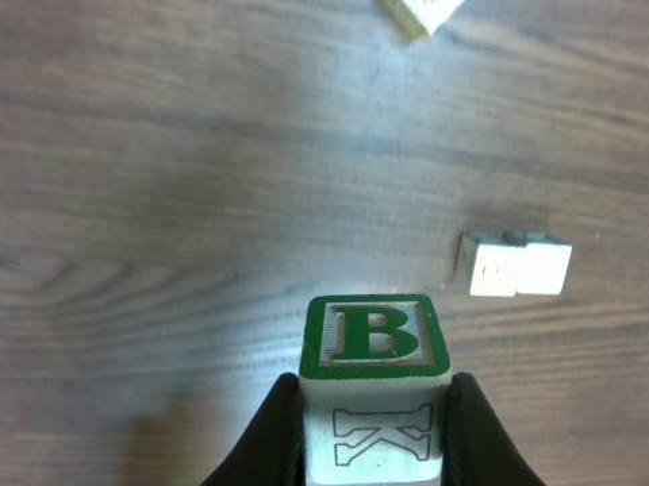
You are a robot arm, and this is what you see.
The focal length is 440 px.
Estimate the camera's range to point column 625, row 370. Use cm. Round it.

Depth: 31 centimetres.

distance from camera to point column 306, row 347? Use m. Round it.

Approximately 0.09 metres.

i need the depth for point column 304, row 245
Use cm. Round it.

Estimated at 27 centimetres.

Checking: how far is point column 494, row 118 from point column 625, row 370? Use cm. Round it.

Straight line: 22 centimetres.

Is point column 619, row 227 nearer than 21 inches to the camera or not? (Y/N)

Y

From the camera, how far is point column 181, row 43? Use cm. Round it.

It's about 24 centimetres away.

